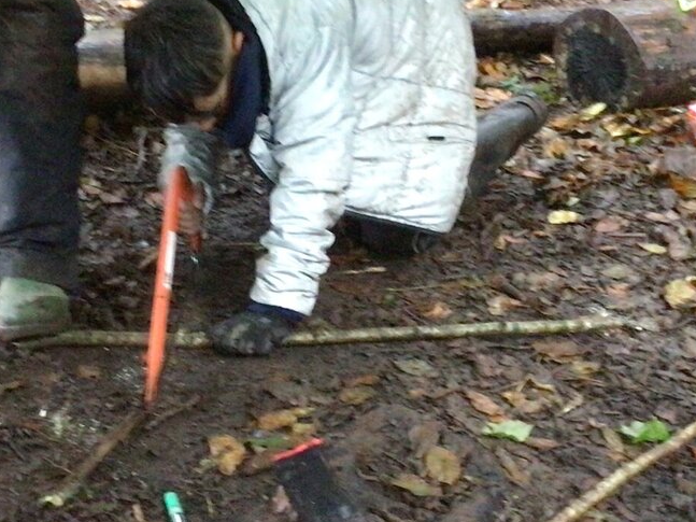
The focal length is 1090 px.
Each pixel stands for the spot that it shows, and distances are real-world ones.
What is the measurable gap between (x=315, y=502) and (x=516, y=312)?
104 cm

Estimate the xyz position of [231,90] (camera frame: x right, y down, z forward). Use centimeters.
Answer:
(-28, -41, 258)

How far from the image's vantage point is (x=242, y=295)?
10.2ft

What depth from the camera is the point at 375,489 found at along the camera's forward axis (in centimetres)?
244

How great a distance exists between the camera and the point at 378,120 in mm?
3051

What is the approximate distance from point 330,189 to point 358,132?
387 mm

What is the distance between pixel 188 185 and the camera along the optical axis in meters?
2.86

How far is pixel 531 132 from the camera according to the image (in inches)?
150

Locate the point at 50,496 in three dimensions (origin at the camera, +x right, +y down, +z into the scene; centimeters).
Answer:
(-63, 50, 231)

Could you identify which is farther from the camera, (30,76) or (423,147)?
(423,147)

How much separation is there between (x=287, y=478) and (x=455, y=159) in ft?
3.87

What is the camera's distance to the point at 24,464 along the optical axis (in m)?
2.40

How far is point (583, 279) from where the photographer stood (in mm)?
3287

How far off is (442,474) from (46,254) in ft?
3.68

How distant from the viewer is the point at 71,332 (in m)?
2.80

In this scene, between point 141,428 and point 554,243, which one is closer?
point 141,428

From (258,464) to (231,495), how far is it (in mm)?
109

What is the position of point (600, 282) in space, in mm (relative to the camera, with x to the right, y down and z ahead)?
(743, 61, 3277)

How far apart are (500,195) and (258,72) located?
136 centimetres

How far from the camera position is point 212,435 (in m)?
2.55
